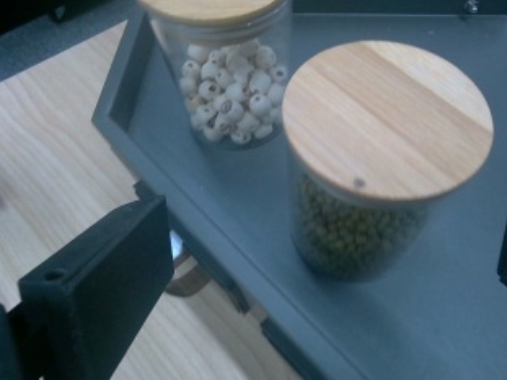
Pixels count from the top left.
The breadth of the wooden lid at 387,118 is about 61 mm.
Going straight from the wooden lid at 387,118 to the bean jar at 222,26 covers 74 mm.
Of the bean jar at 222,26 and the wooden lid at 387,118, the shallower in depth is the wooden lid.
